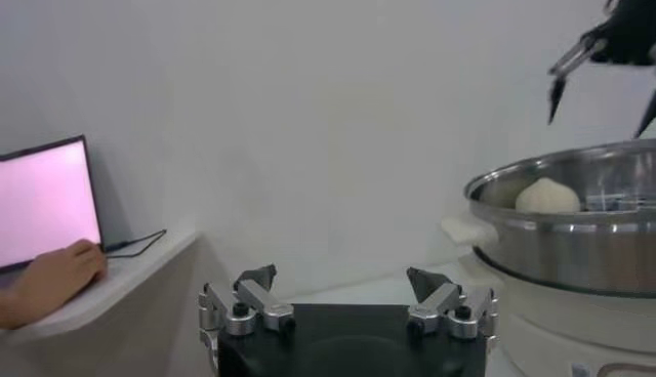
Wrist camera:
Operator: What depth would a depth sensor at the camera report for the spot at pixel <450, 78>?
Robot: It's about 65.7 centimeters away.
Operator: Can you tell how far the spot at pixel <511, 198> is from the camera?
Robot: 48.7 centimeters or so.
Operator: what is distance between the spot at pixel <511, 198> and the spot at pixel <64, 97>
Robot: I'd say 88.4 centimeters.
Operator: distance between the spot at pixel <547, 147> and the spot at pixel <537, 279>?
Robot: My estimate is 45.1 centimeters.
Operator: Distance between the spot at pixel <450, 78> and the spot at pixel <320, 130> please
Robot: Looks like 27.5 centimeters.
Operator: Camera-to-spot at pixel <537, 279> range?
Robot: Approximately 32.3 centimeters.
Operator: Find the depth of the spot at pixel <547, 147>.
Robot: I'd estimate 66.7 centimeters.
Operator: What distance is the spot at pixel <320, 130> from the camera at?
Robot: Looks like 69.0 centimeters.
